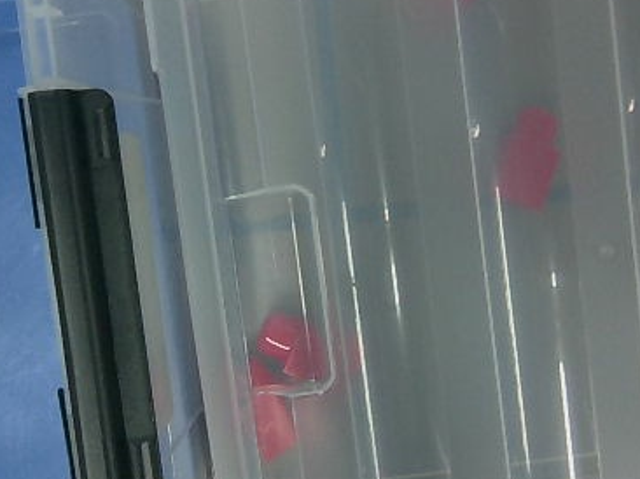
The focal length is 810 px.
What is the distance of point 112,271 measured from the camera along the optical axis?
252 millimetres

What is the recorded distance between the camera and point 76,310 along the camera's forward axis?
0.812 ft

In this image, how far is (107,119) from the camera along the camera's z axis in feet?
0.824

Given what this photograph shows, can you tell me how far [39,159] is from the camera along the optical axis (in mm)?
248

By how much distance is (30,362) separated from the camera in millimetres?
482

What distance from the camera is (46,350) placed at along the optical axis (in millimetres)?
482

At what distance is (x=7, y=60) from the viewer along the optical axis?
46.7 centimetres

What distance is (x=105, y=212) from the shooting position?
25.1cm
